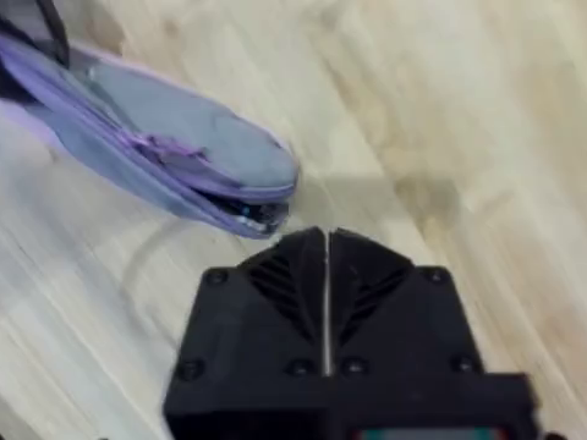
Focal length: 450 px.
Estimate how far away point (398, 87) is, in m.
0.36
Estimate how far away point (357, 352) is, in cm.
13.5
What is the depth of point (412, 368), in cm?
12.9
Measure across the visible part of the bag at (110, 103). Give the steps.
Actual size ≈ 7.2 cm
Edge pixels: (78, 158), (133, 66)
Apparent size = √((133 − 78)² + (158 − 66)²) = 107 px
